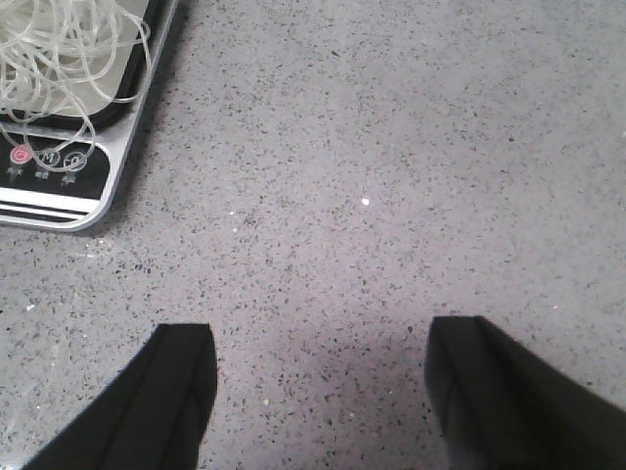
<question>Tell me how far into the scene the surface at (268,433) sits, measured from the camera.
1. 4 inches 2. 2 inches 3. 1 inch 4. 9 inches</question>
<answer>4.</answer>
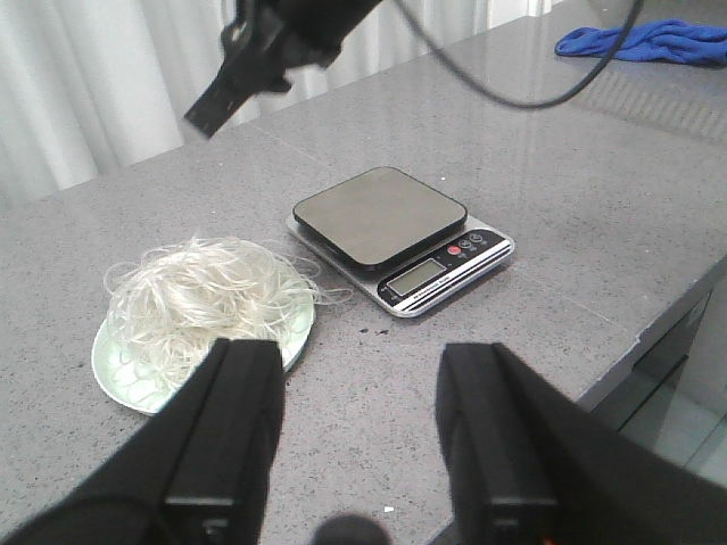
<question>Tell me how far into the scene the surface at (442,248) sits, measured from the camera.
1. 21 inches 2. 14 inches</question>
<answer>1.</answer>
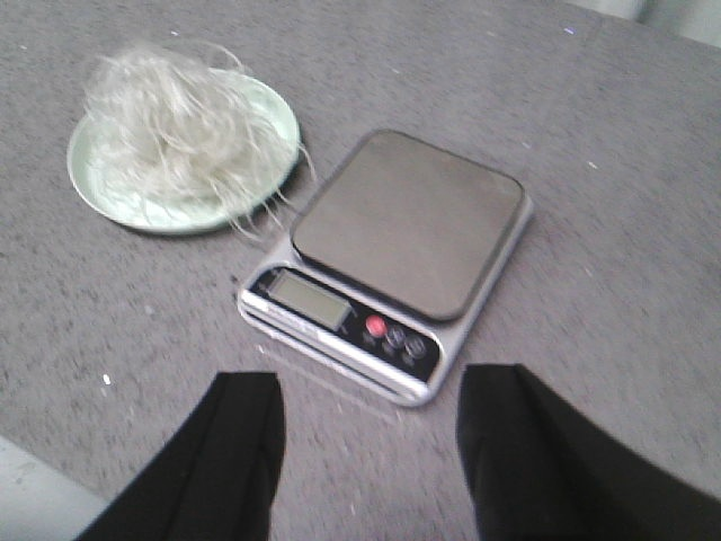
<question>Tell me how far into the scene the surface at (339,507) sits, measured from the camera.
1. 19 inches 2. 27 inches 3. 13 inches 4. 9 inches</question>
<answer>3.</answer>
